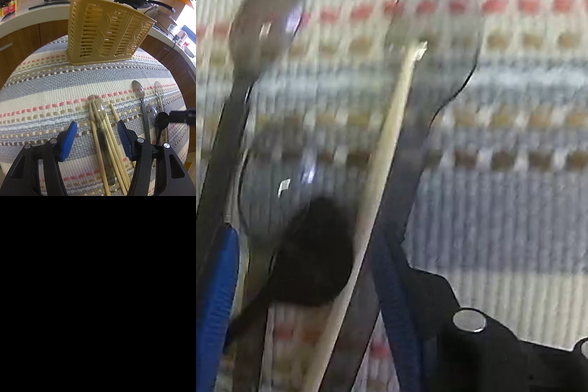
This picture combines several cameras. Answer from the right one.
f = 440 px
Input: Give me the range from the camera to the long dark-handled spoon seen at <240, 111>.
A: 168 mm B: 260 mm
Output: A
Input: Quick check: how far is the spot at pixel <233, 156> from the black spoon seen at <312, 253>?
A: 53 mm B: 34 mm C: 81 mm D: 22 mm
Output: A
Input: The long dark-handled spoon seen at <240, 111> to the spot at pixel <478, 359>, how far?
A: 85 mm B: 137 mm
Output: B
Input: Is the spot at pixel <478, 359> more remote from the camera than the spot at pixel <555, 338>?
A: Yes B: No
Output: B
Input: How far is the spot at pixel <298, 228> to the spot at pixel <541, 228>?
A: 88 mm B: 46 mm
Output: A
